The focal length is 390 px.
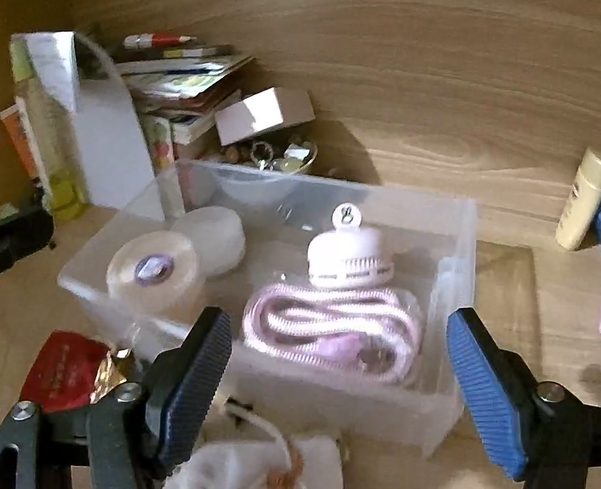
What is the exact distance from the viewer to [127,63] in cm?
34.9

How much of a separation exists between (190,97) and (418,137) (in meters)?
0.22

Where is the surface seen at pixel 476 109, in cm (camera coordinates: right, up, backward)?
(16.3, 12.5, -31.8)

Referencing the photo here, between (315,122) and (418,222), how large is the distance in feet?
0.57

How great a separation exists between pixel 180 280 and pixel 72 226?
252 mm

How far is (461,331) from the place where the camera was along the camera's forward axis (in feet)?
0.33

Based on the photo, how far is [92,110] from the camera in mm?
333

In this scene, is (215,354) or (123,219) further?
(123,219)

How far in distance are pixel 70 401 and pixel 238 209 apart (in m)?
0.23

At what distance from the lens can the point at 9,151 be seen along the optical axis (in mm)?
378

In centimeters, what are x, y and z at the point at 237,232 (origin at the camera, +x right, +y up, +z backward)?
(-5.3, 0.9, -32.2)

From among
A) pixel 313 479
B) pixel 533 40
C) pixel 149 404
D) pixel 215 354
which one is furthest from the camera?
pixel 533 40

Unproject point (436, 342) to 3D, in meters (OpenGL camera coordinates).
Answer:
(0.095, -0.071, -0.256)

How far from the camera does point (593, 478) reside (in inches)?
6.29

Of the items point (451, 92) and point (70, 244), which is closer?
point (451, 92)

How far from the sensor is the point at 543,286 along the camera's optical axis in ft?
0.94

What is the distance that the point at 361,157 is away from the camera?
0.40 m

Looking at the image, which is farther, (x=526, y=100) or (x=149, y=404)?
(x=526, y=100)

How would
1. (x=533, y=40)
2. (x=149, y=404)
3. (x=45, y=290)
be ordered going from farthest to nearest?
(x=45, y=290), (x=533, y=40), (x=149, y=404)

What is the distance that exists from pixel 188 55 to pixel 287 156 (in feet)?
0.47

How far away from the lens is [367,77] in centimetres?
34.1

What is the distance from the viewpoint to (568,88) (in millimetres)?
265

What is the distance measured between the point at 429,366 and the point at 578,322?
14.3 cm
